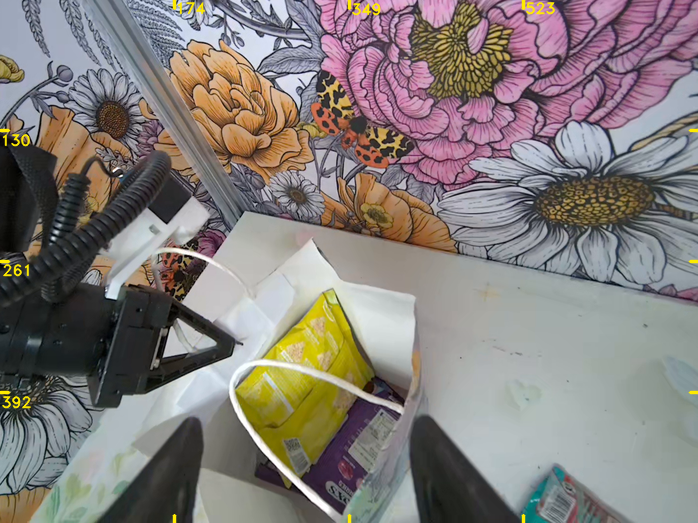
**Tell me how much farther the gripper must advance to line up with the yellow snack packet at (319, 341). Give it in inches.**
7.5

